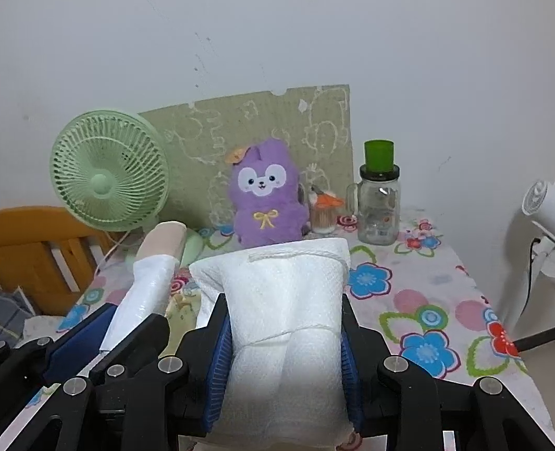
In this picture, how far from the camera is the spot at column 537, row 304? 0.875 m.
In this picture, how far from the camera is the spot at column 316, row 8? 0.518 m.
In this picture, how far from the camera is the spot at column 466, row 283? 0.447 m.
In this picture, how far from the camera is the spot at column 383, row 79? 0.579 m.
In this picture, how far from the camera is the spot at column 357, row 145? 0.647 m.
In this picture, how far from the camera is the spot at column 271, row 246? 0.116 m.
